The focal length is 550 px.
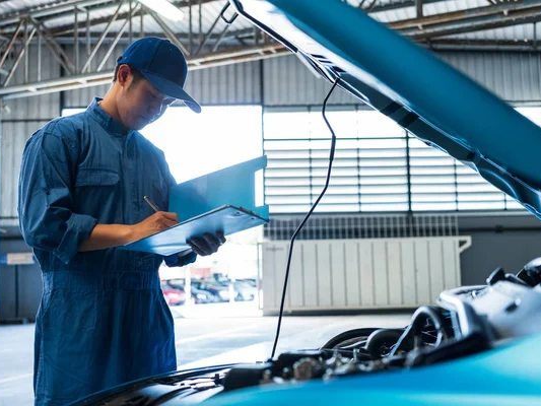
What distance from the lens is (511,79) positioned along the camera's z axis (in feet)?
37.2

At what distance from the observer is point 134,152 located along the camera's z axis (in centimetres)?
184

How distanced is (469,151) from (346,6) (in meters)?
0.51

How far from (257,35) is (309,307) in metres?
5.12

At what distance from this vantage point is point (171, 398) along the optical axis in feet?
4.10

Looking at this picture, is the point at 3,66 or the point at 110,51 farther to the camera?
the point at 3,66

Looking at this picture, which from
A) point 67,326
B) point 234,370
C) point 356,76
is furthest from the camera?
point 67,326

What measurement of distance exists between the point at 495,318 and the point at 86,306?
3.53 feet

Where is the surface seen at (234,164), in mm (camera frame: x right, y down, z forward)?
(-109, -117, 1671)

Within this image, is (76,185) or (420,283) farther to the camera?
(420,283)

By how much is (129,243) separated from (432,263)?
9888 mm

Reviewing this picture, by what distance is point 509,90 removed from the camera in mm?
11357

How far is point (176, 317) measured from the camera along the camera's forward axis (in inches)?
416

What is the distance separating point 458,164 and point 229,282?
602cm

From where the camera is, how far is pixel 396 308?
10.6 m

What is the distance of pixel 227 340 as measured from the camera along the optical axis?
7.28 metres

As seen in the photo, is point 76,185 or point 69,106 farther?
point 69,106

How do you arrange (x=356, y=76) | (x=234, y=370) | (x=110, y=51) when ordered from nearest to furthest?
(x=234, y=370), (x=356, y=76), (x=110, y=51)

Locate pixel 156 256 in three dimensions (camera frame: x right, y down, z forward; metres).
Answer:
(-0.38, 0.18, 1.80)

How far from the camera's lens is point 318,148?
11.0 m

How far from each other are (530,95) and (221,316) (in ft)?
25.3

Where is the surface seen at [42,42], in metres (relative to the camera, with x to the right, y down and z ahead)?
(-4.75, -3.35, 11.27)

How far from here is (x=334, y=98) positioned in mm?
11129
